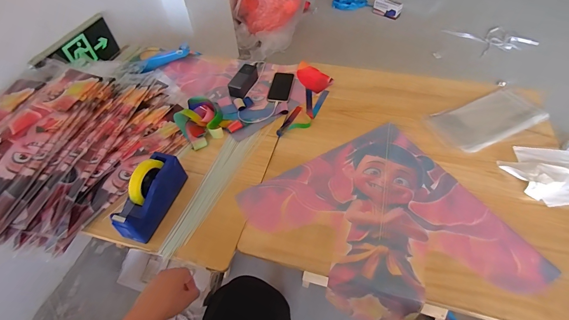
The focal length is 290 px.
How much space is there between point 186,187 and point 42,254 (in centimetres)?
33.9

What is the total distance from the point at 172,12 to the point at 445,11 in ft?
6.62

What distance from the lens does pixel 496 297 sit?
0.58 metres

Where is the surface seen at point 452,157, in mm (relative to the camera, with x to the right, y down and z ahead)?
(465, -6, 809)

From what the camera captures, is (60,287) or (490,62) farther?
(490,62)

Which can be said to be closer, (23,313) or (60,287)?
(23,313)

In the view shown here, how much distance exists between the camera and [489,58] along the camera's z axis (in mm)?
1850

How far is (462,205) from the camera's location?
28.48 inches

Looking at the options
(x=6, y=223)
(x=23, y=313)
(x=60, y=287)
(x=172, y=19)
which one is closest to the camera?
(x=6, y=223)

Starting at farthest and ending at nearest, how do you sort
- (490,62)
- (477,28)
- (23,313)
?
(477,28), (490,62), (23,313)

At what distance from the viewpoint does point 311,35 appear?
204.5cm

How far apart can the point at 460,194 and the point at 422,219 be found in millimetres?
136

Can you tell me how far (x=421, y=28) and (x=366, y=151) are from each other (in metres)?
1.76

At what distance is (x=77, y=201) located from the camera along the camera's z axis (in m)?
0.71

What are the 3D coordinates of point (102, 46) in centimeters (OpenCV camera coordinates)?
(-68.6, -42.8, 109.9)

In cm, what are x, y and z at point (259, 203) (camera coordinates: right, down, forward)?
(-6.3, 11.1, 74.9)

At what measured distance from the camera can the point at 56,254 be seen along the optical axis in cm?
66.1

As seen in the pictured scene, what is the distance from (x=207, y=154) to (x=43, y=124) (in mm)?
421

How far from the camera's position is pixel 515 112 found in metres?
0.87

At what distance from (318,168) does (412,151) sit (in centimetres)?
27.3

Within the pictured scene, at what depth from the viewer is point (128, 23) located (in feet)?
4.08

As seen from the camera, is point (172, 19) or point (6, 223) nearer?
point (6, 223)

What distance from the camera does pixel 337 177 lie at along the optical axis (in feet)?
2.56
